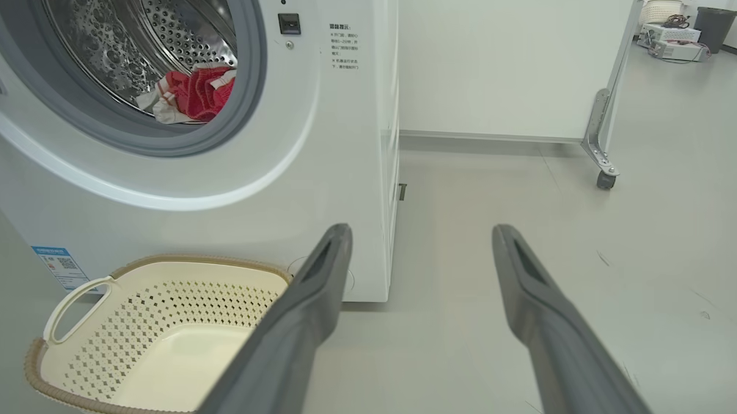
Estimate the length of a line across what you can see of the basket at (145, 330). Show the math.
Actual size ≈ 21.9 cm
Edges: (85, 413), (201, 256)
Size in the image = sqrt((201 - 85)^2 + (413 - 256)^2) = 195 px
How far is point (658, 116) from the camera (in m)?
1.39
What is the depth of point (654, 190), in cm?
96.3
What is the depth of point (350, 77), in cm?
37.9
